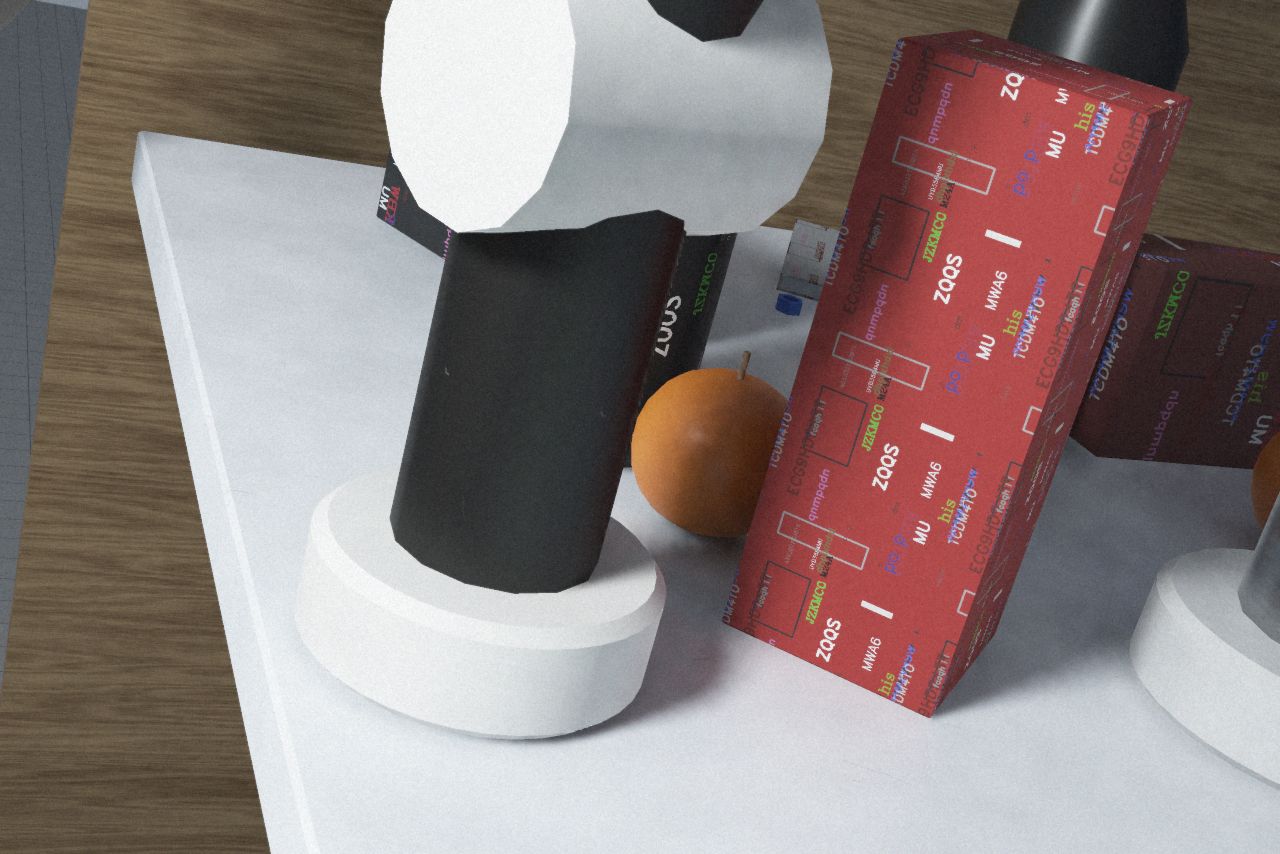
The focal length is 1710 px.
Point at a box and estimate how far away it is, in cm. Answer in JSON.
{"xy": [949, 357], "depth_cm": 49.8}
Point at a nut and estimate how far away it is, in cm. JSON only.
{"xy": [789, 304], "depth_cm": 88.5}
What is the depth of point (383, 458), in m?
0.604
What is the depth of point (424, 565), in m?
0.464
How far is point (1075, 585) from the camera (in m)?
0.654
